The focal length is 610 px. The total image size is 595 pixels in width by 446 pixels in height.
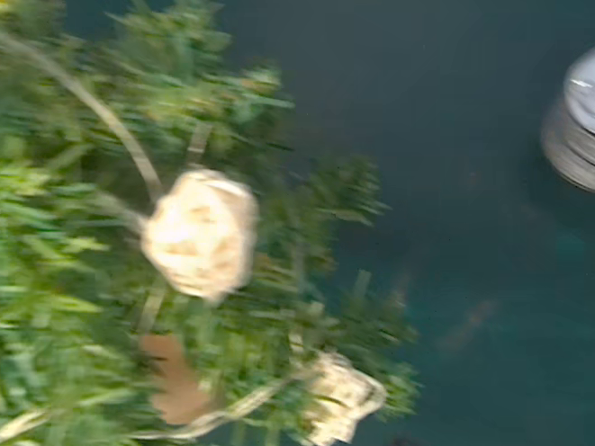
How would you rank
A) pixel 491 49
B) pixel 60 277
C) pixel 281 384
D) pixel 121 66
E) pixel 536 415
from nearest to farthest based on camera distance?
1. pixel 60 277
2. pixel 121 66
3. pixel 281 384
4. pixel 536 415
5. pixel 491 49

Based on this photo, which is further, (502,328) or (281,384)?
(502,328)

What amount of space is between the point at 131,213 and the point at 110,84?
41mm

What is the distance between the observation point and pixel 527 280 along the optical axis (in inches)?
18.61

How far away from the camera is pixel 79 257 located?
6.34 inches

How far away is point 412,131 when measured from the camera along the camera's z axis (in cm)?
51.0

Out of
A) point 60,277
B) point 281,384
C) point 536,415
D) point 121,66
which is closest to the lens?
point 60,277

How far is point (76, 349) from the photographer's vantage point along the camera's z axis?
16.8 centimetres

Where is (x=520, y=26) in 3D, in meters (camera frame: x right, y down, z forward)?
(0.175, -0.154, 0.539)

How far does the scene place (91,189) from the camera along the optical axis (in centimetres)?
16.2

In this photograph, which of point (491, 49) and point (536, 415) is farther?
point (491, 49)

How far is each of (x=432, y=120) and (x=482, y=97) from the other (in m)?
0.04

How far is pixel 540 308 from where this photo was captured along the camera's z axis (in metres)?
0.47

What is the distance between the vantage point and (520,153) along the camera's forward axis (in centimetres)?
50.3

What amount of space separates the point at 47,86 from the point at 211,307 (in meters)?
0.08

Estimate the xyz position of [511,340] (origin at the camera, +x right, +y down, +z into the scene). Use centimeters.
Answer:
(13.4, 6.8, 46.0)

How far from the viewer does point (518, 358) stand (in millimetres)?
456

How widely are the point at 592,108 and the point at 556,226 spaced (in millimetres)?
80

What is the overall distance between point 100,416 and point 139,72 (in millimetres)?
106

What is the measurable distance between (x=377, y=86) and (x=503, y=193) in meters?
0.12

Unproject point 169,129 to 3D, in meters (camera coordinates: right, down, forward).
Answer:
(-0.040, -0.028, 0.184)

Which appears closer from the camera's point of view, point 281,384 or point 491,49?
point 281,384

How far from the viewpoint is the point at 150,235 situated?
6.17 inches
